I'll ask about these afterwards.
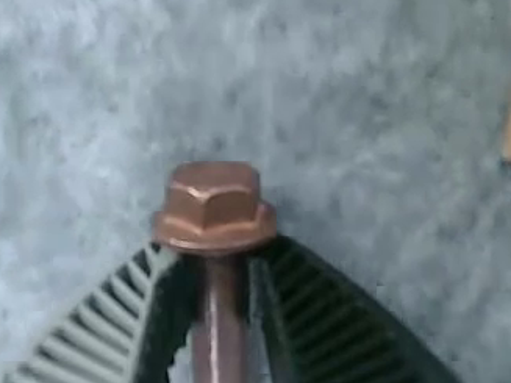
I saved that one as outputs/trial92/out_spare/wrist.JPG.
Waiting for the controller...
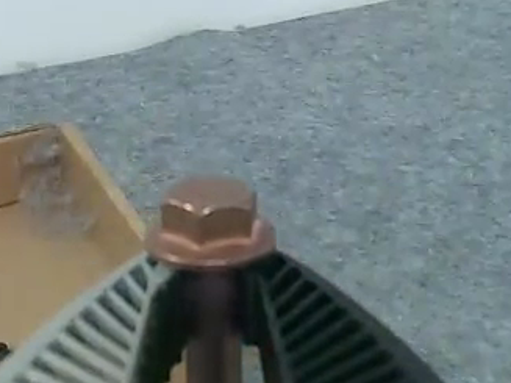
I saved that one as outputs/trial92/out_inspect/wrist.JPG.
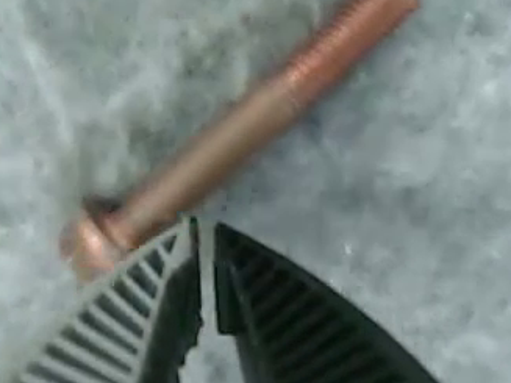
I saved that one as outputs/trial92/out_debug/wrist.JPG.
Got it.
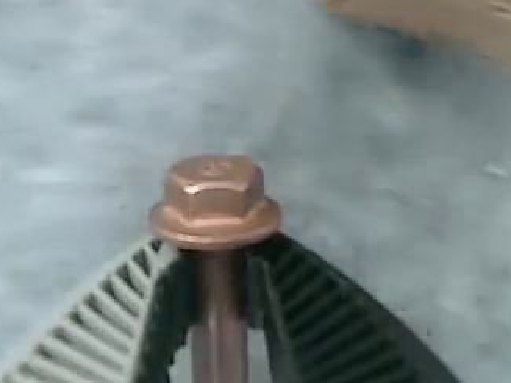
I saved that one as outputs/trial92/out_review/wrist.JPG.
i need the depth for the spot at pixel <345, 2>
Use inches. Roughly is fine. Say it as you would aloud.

five inches

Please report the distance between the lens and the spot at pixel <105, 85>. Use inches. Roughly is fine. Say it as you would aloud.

five inches

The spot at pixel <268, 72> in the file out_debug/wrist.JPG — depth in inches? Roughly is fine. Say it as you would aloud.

five inches

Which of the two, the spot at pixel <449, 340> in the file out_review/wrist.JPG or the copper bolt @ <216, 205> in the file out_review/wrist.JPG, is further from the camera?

the spot at pixel <449, 340> in the file out_review/wrist.JPG

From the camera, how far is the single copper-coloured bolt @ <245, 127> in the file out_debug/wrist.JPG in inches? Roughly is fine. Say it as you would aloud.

five inches

